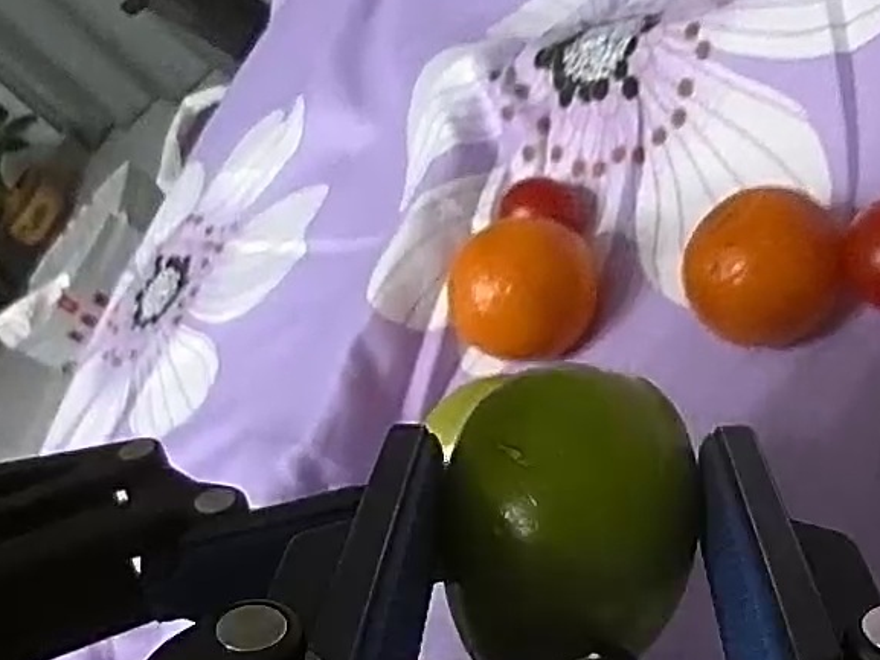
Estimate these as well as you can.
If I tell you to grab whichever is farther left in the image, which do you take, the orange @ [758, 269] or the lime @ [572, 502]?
The lime.
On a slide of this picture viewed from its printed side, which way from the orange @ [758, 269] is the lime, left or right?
Left.
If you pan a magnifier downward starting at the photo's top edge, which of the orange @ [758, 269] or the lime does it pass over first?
The orange.
